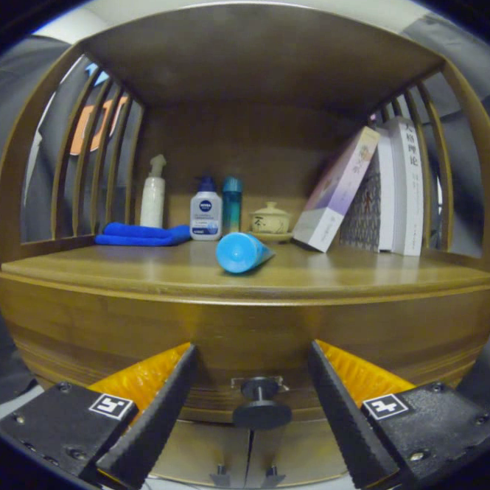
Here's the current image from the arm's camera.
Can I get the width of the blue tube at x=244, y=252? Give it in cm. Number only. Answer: 3.4
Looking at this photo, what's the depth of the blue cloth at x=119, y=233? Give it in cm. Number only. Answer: 32.9
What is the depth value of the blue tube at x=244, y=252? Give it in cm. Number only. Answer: 16.9
